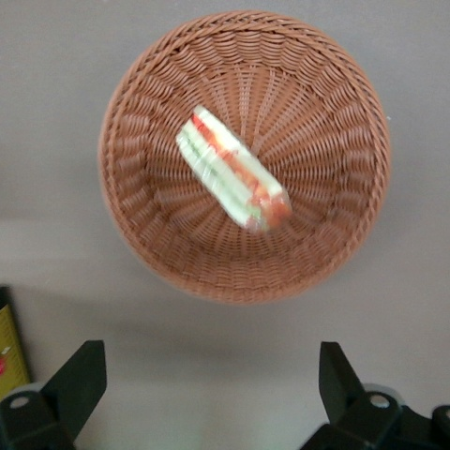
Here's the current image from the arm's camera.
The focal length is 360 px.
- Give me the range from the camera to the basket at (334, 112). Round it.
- It's about 15 in away.
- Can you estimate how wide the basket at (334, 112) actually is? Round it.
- Roughly 11 in.
